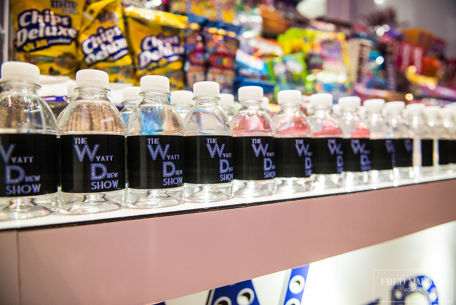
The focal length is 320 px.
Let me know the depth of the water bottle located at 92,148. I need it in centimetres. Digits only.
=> 28.2
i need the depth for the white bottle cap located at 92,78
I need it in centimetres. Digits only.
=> 29.5
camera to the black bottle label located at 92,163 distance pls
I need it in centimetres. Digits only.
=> 28.1
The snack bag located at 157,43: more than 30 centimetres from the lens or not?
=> yep
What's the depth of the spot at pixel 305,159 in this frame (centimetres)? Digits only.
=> 39.7
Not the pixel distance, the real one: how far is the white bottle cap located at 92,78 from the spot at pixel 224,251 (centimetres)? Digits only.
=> 19.7
